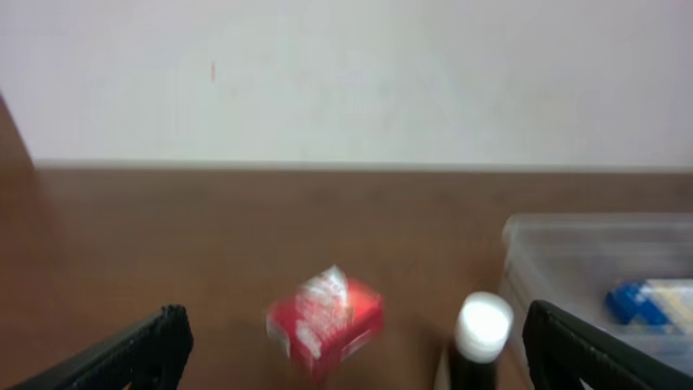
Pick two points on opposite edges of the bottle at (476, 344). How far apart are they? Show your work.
Actual size ≈ 2.8 cm
Opposite edges: (453, 339), (500, 351)
Apparent size = √((500 − 453)² + (351 − 339)²) = 49 px
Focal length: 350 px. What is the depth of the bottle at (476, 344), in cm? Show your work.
Distance from the camera = focal length × actual size / apparent size = 350 × 2.8 / 49 = 20.0 cm
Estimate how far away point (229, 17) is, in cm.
54.7
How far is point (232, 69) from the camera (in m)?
0.58
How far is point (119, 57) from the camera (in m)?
0.57
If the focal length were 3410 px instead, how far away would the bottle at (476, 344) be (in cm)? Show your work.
Distance from the camera = focal length × actual size / apparent size = 3410 × 2.8 / 49 = 194.9 cm
